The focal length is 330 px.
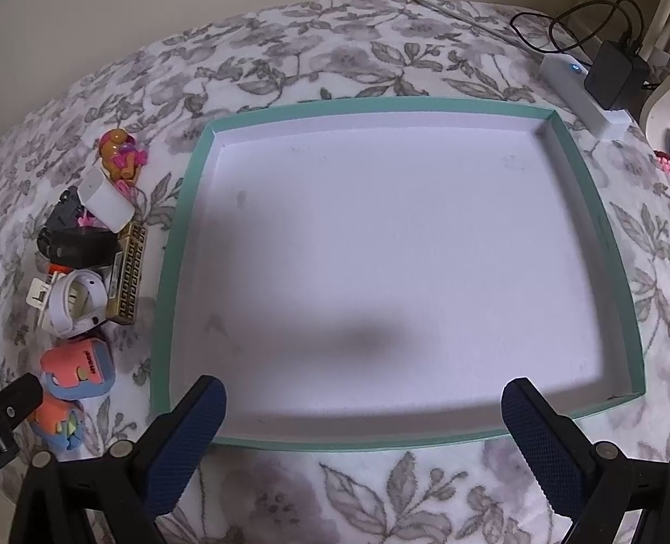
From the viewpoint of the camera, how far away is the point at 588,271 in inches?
7.35

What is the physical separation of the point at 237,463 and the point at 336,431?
6.5cm

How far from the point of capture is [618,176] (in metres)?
0.22

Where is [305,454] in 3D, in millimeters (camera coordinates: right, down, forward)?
(-19, 104, 170)

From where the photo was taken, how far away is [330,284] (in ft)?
0.68

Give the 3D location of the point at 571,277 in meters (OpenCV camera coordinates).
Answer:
(0.161, 0.003, 0.187)

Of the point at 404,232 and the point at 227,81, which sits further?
the point at 227,81

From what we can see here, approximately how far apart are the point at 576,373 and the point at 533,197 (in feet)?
0.43

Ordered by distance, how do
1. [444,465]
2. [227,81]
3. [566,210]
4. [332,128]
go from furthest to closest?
[227,81]
[332,128]
[566,210]
[444,465]

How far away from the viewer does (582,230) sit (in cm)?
19.7

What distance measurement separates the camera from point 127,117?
0.32 meters

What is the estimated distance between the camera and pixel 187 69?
13.59 inches

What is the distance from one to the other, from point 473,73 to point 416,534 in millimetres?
396

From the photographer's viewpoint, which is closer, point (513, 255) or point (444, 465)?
point (444, 465)

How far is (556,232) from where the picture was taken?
20.1 cm

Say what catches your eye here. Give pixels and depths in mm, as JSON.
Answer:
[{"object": "green tray", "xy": [182, 236], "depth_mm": 216}]

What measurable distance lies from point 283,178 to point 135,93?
0.31m

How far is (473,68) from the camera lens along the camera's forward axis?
283 mm
